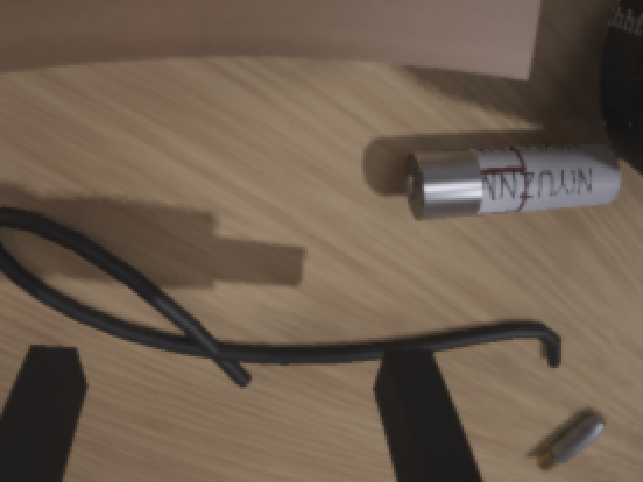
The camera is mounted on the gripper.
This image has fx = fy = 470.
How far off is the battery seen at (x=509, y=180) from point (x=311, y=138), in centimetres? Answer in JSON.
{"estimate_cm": 5.4}

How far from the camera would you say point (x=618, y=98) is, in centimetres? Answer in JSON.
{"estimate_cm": 11.1}

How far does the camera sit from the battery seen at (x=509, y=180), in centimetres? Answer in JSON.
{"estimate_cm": 11.8}

